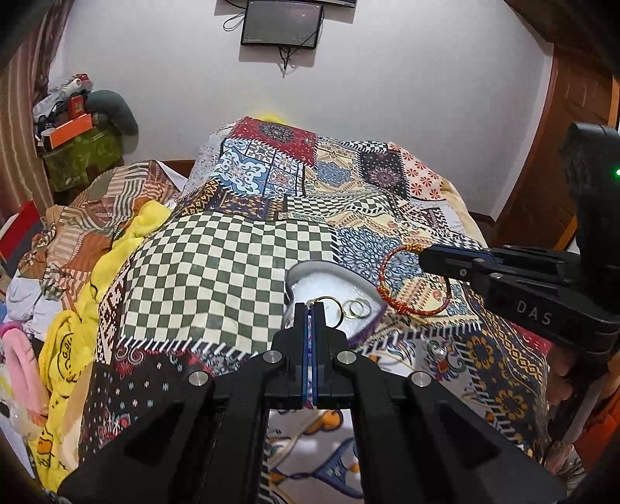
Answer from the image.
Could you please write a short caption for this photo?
A black gripper reaches over a bed with a colourful patterned cover, where rings lie in a heart-shaped container.
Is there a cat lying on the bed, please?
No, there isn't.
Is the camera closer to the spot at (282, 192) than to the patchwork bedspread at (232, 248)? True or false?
false
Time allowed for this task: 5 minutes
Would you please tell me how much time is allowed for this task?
The time allowed for this task is 5 minutes.
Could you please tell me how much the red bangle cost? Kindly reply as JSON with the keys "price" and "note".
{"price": null, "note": "The photo doesn't show what the red bangle cost."}
